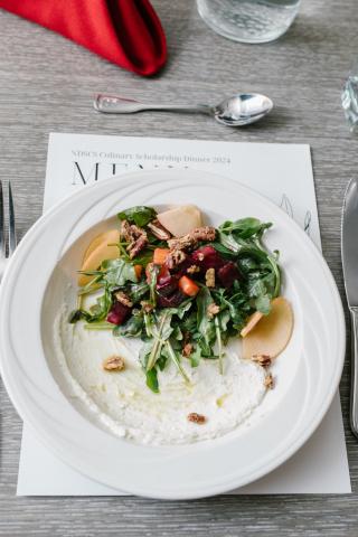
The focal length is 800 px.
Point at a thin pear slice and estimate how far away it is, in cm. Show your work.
Position in the image: (271, 331)
Edge pixels: (251, 357), (290, 304)
Apparent span = sqrt((290 - 251)**2 + (357 - 304)**2) = 66 px
Actual span ~ 4.5 cm
Distance = focal length * actual span / apparent span = 800 * 4.5 / 66 = 54.5 cm
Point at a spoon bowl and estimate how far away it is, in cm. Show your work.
Position in the image: (243, 109)
Edge pixels: (214, 115), (272, 103)
Apparent span = sqrt((272 - 214)**2 + (115 - 103)**2) = 59 px
Actual span ~ 4.8 cm
Distance = focal length * actual span / apparent span = 800 * 4.8 / 59 = 65.1 cm
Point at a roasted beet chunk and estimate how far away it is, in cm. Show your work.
Position in the image: (207, 257)
Edge pixels: (191, 254), (224, 263)
Apparent span = sqrt((224 - 191)**2 + (263 - 254)**2) = 34 px
Actual span ~ 2.3 cm
Distance = focal length * actual span / apparent span = 800 * 2.3 / 34 = 54.1 cm
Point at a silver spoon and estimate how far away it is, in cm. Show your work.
Position in the image: (220, 111)
Edge pixels: (93, 104), (270, 109)
Apparent span = sqrt((270 - 93)**2 + (109 - 104)**2) = 177 px
Actual span ~ 14.4 cm
Distance = focal length * actual span / apparent span = 800 * 14.4 / 177 = 65.1 cm
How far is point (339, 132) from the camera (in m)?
0.67
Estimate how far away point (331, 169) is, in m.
0.65
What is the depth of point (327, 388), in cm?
51.8
